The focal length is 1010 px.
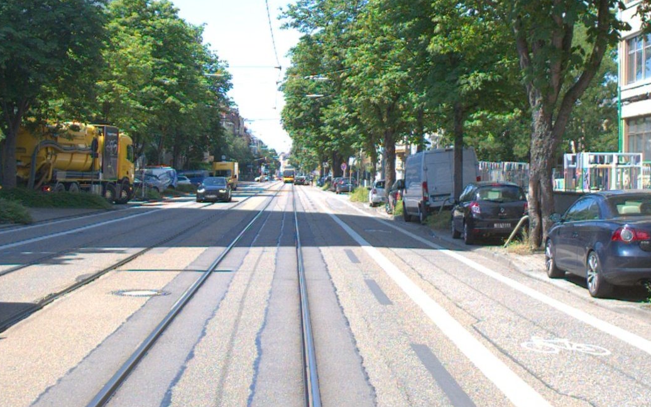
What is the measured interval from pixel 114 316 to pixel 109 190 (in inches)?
1636

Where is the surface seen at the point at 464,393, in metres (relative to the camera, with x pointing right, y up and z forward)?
(0.98, -1.29, 7.27)

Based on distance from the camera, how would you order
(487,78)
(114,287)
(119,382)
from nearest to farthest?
(119,382) < (114,287) < (487,78)

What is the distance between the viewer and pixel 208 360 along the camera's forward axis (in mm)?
8369

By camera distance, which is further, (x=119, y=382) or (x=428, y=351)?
(x=428, y=351)

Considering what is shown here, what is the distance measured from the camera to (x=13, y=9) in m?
39.8

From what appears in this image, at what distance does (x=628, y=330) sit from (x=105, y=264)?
937 cm

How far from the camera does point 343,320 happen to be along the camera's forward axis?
10813 millimetres

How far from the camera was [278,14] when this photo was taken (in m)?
52.0

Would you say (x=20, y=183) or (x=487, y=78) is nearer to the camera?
(x=487, y=78)

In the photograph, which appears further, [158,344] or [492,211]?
[492,211]

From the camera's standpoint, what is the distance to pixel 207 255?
742 inches

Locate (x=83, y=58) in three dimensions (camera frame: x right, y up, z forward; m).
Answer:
(-10.22, 5.84, 42.52)

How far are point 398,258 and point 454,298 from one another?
6.26 metres

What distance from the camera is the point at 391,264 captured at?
17.7 metres

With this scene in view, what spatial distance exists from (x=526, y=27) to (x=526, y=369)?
13.9m

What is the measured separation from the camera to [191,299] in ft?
41.5

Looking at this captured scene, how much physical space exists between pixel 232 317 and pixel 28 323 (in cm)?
212

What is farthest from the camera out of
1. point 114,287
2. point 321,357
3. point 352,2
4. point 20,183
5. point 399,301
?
point 352,2

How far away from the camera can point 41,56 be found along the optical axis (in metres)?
40.2

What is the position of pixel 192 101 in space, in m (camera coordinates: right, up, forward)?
(-9.79, 7.20, 74.55)

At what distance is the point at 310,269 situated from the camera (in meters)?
16.5

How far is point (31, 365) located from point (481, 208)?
58.3 feet
